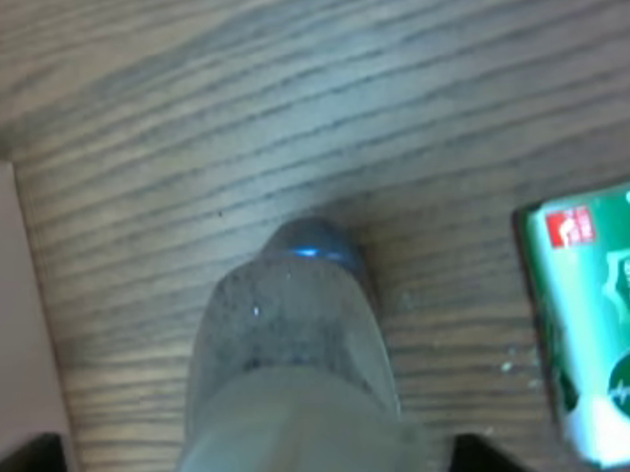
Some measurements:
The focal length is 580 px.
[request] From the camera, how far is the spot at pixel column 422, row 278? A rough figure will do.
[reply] From where the picture was taken, the spot at pixel column 422, row 278 is about 22 cm away.
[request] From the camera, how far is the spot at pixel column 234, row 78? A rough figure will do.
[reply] From where the picture was taken, the spot at pixel column 234, row 78 is about 21 cm away.
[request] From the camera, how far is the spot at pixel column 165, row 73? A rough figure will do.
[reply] From where the picture was taken, the spot at pixel column 165, row 73 is about 22 cm away.
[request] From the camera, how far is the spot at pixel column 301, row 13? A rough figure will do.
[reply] From where the picture was taken, the spot at pixel column 301, row 13 is about 21 cm away.
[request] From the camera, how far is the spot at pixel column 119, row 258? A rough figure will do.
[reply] From where the picture was taken, the spot at pixel column 119, row 258 is about 22 cm away.
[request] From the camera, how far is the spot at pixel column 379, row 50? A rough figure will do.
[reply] From where the picture was taken, the spot at pixel column 379, row 50 is about 21 cm away.
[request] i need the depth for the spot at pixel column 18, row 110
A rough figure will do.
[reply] The camera's distance to the spot at pixel column 18, row 110 comes out to 22 cm.
